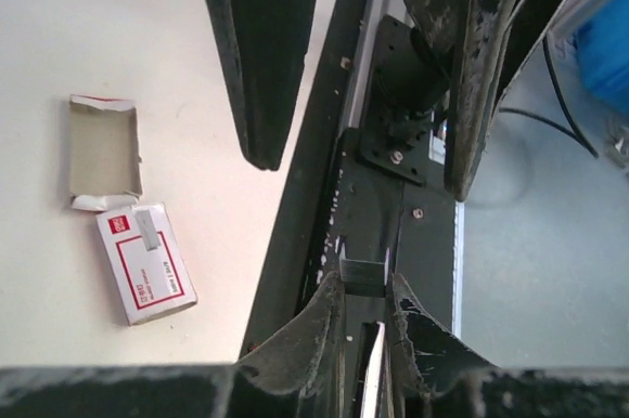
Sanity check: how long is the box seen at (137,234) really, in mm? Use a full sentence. The estimate for the length of the box seen at (137,234) is 70 millimeters.
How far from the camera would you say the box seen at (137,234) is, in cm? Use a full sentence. The camera is separated from the box seen at (137,234) by 27.5 centimeters.
